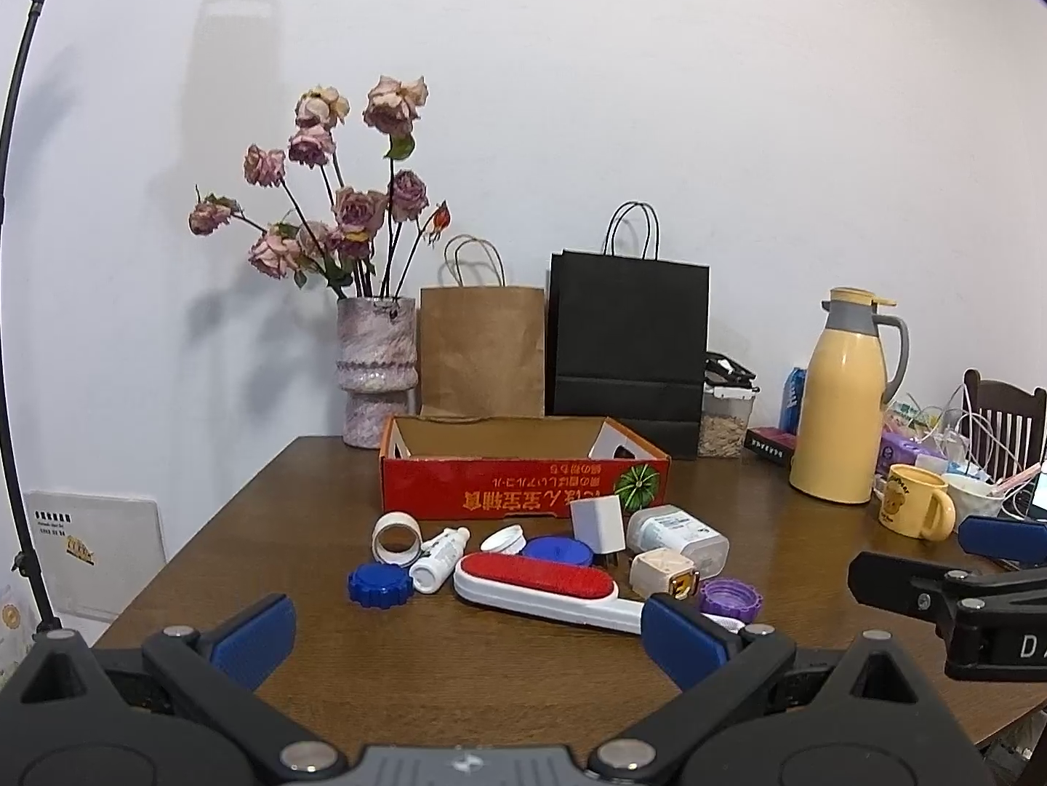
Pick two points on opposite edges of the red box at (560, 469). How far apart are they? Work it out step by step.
True size ~ 33.0 cm
Opposite edges: (379, 468), (669, 470)
Size in pixels = sqrt((669 - 379)**2 + (470 - 468)**2) = 290 px
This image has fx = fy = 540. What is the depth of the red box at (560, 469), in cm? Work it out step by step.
Depth = focal length * true size / size in pixels = 540 * 33.0 / 290 = 61.4 cm
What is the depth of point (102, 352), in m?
0.919
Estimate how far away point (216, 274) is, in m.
0.887
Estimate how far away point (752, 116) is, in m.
0.798
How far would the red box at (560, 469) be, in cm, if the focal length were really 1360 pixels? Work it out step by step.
Depth = focal length * true size / size in pixels = 1360 * 33.0 / 290 = 154.8 cm
